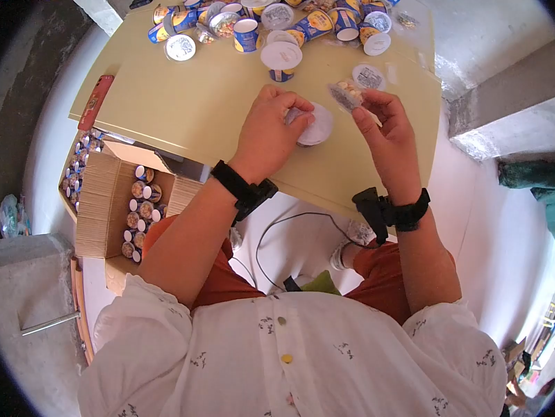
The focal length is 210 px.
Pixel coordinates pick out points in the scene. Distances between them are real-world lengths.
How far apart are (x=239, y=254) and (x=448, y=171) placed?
1.03 m

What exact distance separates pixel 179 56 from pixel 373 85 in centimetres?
41.5

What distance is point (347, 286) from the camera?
2.499ft

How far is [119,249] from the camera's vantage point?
0.67 m

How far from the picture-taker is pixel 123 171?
2.161 ft

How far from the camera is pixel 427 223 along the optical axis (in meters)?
0.23

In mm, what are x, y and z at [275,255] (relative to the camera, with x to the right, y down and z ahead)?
(-8, 175, 778)

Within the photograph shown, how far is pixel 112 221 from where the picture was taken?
62.6cm

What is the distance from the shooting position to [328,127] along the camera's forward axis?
29.9 cm

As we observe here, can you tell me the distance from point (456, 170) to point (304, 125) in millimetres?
1017

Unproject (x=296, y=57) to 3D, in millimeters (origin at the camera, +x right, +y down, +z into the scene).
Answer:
(28, -258, 297)

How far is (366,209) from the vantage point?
0.29m

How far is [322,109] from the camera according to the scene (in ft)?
0.97

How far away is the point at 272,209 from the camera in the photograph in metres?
0.78

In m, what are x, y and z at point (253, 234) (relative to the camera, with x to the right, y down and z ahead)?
(-0.090, 0.095, 0.789)
